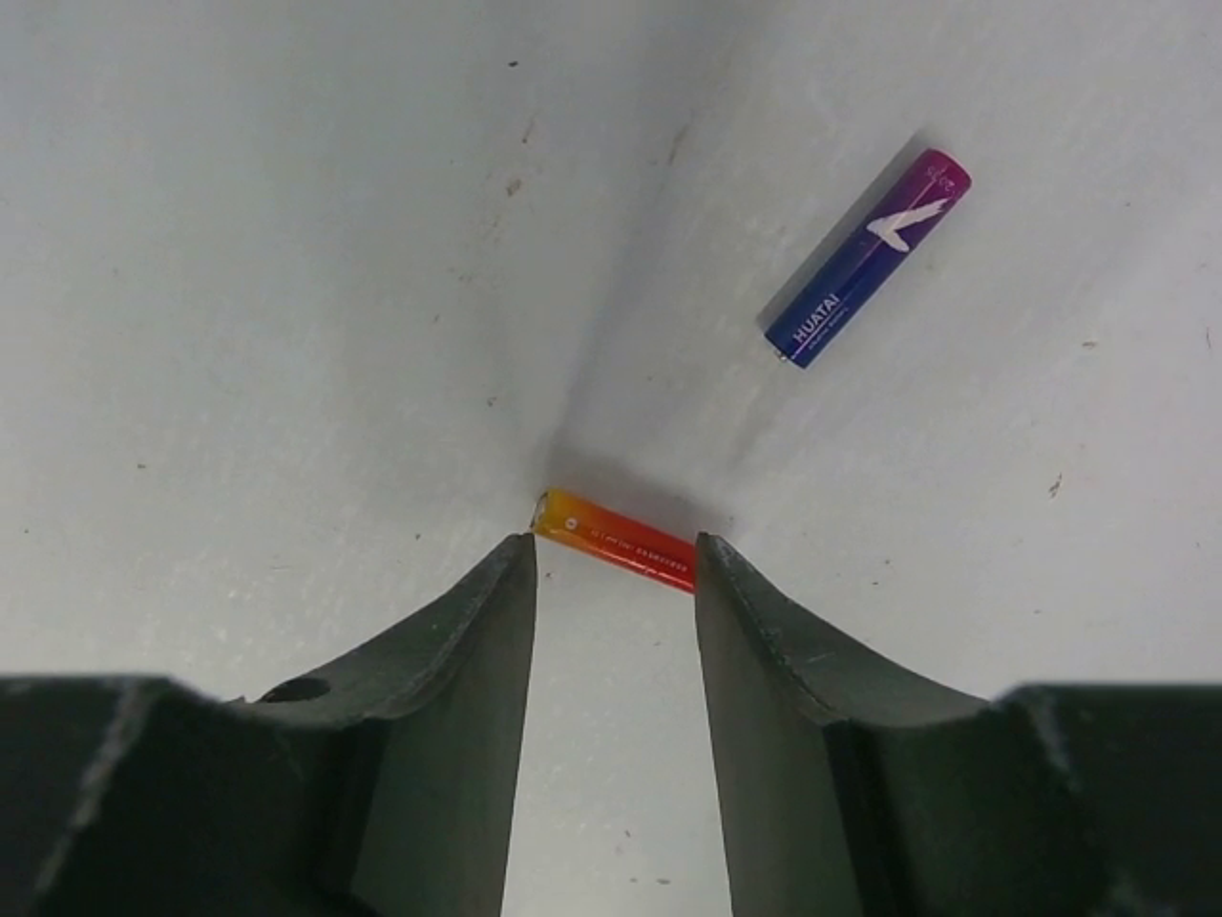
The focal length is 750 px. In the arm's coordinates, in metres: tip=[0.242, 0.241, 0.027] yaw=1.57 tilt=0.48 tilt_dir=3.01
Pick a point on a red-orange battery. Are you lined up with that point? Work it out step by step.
Red-orange battery: at (569, 520)
Going straight down, the gripper lands at: (612, 536)
Offset right in the image ~ -0.008 m
Offset up in the image ~ 0.004 m
Image right, in the arm's axes = (cos(yaw), sin(yaw)) = (cos(1.57), sin(1.57)) = (0.001, 1.000)
Image up, in the arm's axes = (-sin(yaw), cos(yaw)) = (-1.000, 0.001)
Move = offset right * image right + offset up * image up = -0.008 * (0.001, 1.000) + 0.004 * (-1.000, 0.001) = (-0.004, -0.008) m
New position = tip + move = (0.242, 0.241) + (-0.004, -0.008) = (0.238, 0.233) m
Length of the move = sqrt((-0.004)**2 + (-0.008)**2) = 0.009 m
Lined up (within 0.02 m)? 0.009 < 0.02, so yes
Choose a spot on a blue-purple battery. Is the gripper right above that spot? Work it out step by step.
Blue-purple battery: at (936, 182)
Going straight down, the gripper lands at: (612, 536)
Offset right in the image ~ 0.056 m
Offset up in the image ~ 0.068 m
Image right, in the arm's axes = (cos(yaw), sin(yaw)) = (cos(1.57), sin(1.57)) = (0.001, 1.000)
Image up, in the arm's axes = (-sin(yaw), cos(yaw)) = (-1.000, 0.001)
Move = offset right * image right + offset up * image up = 0.056 * (0.001, 1.000) + 0.068 * (-1.000, 0.001) = (-0.068, 0.056) m
New position = tip + move = (0.242, 0.241) + (-0.068, 0.056) = (0.174, 0.297) m
Length of the move = sqrt((-0.068)**2 + 0.056**2) = 0.088 m
Lined up (within 0.02 m)? 0.088 >= 0.02, so no
